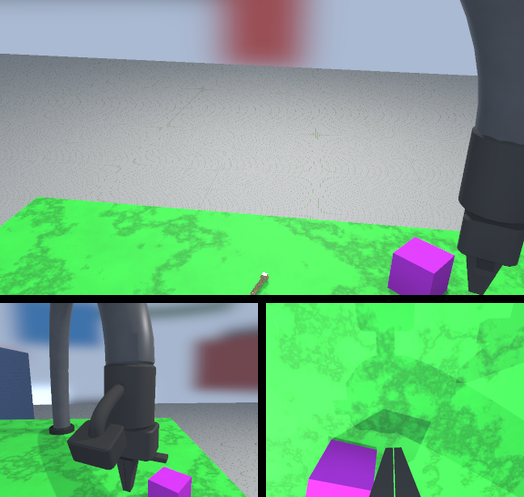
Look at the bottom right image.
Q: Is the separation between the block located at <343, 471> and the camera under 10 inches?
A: Yes.
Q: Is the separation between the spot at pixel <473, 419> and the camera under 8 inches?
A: Yes.
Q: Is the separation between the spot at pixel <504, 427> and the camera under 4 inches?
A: No.
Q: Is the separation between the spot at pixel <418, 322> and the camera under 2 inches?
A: No.
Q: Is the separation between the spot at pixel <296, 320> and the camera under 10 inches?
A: Yes.
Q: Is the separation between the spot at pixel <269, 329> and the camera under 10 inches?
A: Yes.
